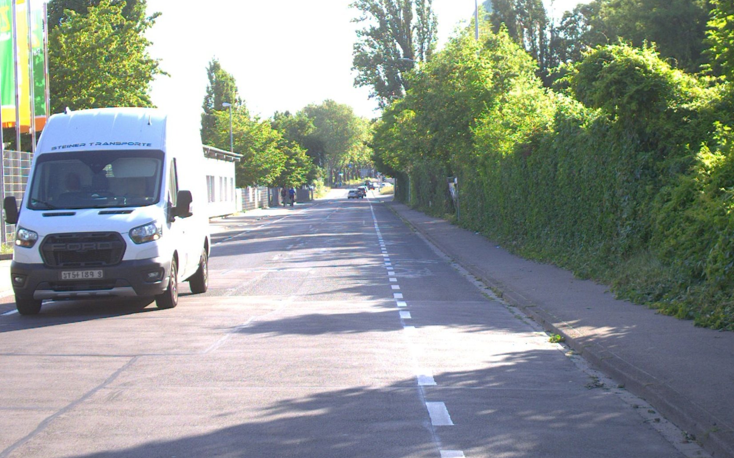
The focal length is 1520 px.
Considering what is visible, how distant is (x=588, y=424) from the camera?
1019 cm

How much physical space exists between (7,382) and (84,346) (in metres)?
2.76

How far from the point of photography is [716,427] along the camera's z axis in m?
9.45

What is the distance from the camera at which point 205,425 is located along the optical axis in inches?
404

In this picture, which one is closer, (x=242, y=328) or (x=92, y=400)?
(x=92, y=400)

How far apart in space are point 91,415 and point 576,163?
1870 cm

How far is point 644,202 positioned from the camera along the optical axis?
22412 mm

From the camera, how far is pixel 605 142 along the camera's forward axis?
997 inches

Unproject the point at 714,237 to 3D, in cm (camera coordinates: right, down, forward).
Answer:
(440, 11, 1924)

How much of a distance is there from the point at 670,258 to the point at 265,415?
430 inches

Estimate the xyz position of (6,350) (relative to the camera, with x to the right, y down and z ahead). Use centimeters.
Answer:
(-367, 123, 1557)

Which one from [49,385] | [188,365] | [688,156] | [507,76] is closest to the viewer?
[49,385]

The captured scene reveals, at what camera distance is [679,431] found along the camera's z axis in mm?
9874

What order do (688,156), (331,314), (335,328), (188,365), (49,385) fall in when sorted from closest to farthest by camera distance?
(49,385), (188,365), (335,328), (331,314), (688,156)

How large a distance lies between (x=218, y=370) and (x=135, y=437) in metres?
3.65

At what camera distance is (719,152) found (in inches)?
869

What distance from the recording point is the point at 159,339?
52.8ft

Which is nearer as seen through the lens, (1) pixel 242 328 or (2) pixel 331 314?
(1) pixel 242 328

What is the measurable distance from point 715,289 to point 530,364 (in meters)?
4.76

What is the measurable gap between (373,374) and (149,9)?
147ft

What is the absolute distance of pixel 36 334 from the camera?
17.6 meters

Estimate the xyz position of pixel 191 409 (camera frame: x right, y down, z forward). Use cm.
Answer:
(-127, 130, 1109)

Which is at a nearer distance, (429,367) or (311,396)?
(311,396)
